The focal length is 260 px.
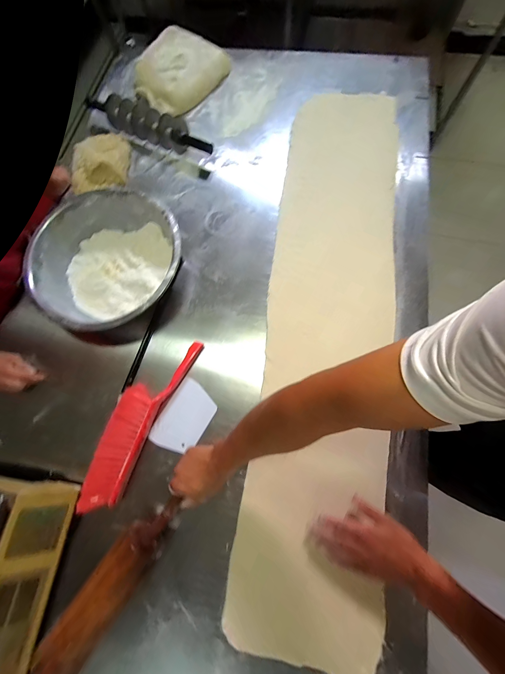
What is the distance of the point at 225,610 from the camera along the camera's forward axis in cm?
47.6

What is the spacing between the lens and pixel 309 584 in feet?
1.63

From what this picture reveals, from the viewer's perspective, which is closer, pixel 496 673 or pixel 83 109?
pixel 496 673

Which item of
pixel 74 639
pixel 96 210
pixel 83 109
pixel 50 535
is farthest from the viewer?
pixel 83 109

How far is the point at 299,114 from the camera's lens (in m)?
0.81

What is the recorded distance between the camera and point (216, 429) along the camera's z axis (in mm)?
574

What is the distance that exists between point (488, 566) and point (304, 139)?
1.89 m

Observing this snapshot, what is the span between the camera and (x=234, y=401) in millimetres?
572

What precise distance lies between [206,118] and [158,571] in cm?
120.4

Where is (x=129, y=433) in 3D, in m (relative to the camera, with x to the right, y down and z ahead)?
(-0.255, 0.199, 0.531)

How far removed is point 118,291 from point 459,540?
1802mm

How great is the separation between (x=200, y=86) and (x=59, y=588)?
4.412 feet

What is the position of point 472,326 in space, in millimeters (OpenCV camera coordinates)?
(144, -7, 168)

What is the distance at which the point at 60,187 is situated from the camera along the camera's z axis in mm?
752

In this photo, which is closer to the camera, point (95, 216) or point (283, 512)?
point (283, 512)

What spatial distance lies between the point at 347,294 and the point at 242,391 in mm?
346

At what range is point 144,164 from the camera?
78.0 cm

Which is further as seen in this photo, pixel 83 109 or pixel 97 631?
pixel 83 109

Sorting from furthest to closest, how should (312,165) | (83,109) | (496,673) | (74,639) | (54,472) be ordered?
(83,109) → (312,165) → (54,472) → (74,639) → (496,673)

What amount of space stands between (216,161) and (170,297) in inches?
17.93

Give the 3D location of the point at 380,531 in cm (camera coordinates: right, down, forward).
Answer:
(22.1, 33.4, 44.2)

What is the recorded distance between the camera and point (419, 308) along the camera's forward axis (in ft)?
2.01

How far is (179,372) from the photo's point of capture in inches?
22.76
